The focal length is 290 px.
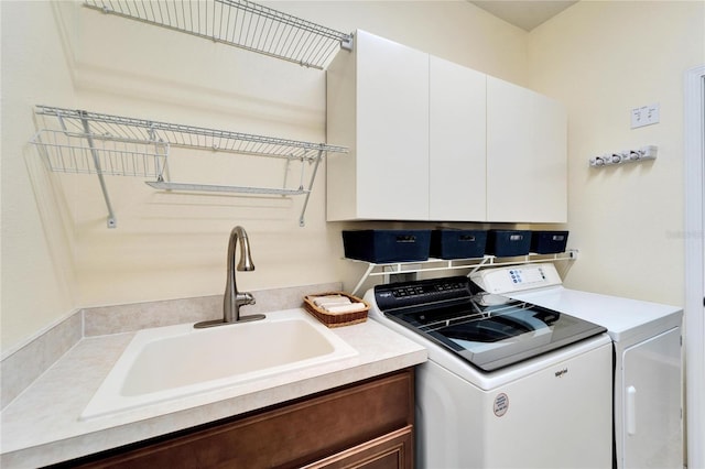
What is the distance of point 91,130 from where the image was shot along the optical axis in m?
1.12

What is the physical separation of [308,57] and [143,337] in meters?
1.50

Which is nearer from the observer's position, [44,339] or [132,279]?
[44,339]

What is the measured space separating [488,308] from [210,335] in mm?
1303

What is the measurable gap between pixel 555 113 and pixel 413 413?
2031mm

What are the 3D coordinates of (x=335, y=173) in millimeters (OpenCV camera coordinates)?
(-85, -304, 1429)

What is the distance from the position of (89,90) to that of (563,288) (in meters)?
2.75

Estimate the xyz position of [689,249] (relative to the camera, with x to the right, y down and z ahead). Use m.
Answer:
(1.81, 0.08, 1.55)

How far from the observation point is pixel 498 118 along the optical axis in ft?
5.38

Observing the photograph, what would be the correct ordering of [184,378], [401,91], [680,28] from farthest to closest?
[680,28] > [401,91] > [184,378]

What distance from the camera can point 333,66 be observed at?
4.79ft

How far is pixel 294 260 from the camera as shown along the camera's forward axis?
1479 millimetres

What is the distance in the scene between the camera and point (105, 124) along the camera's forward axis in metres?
1.14

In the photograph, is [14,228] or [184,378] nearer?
[14,228]

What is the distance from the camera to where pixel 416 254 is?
1.42 m

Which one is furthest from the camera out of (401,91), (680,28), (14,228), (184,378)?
(680,28)

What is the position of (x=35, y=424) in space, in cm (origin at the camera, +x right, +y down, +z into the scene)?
(-69, 41, 62)

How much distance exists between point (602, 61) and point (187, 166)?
2.60 m

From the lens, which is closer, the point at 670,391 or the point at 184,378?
the point at 184,378

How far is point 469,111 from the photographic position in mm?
1528

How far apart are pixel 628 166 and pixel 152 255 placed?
2659 mm

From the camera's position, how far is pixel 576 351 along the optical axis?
3.52 feet

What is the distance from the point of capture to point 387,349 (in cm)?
101
